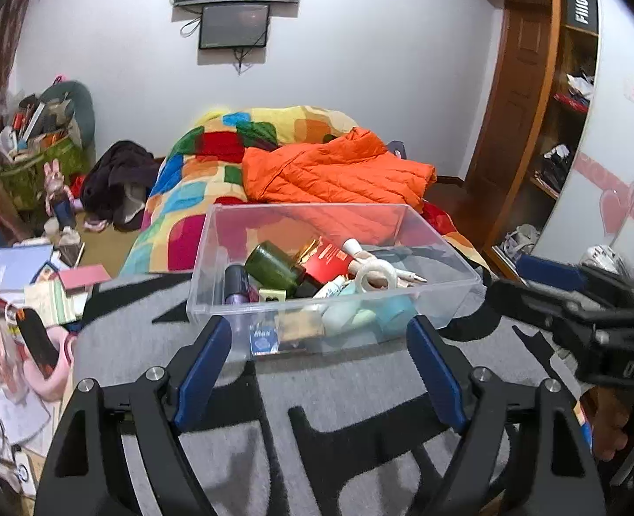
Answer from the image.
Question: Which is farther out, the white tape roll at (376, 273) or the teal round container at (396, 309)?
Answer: The white tape roll.

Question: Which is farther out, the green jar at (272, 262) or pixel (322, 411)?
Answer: The green jar at (272, 262).

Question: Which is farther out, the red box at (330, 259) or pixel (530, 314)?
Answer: The red box at (330, 259).

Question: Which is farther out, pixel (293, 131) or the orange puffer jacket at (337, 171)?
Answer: Pixel (293, 131).

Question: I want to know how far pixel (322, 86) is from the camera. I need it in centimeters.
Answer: Around 148.0 cm.

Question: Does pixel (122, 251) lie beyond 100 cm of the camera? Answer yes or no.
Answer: No.

